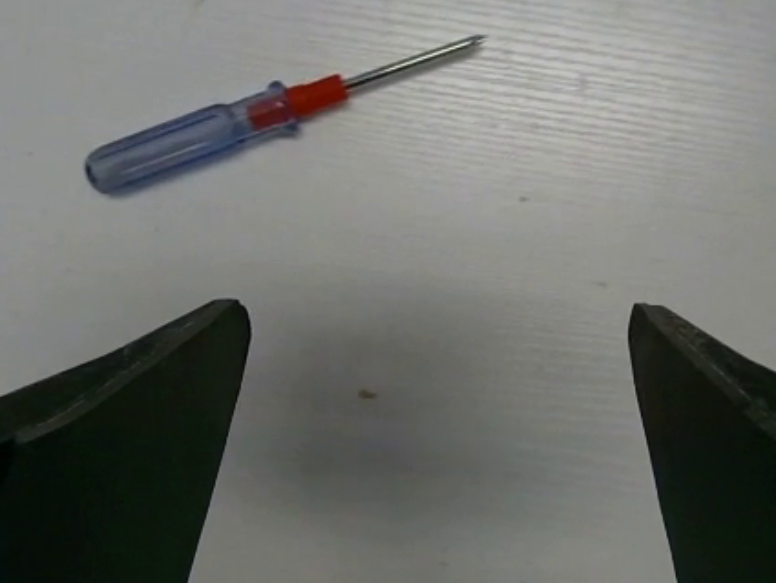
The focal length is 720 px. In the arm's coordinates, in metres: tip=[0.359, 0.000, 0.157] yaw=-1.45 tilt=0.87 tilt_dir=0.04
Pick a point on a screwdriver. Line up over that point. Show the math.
Screwdriver: pixel (216, 130)
Where the gripper would land: (419, 275)
Error right in the picture ~ -0.076 m
Error up in the picture ~ 0.056 m
Picture right, in the arm's axes = (cos(yaw), sin(yaw)) = (cos(-1.45), sin(-1.45)) = (0.121, -0.993)
Picture up, in the arm's axes = (-sin(yaw), cos(yaw)) = (0.993, 0.121)
Move = error right * picture right + error up * picture up = -0.076 * (0.121, -0.993) + 0.056 * (0.993, 0.121) = (0.046, 0.082) m
Goal = tip + move = (0.359, 0.000) + (0.046, 0.082) = (0.405, 0.082) m
Length of the move = sqrt(0.046**2 + 0.082**2) = 0.094 m
Lined up before the move (within 0.02 m)? 0.094 >= 0.02, so no
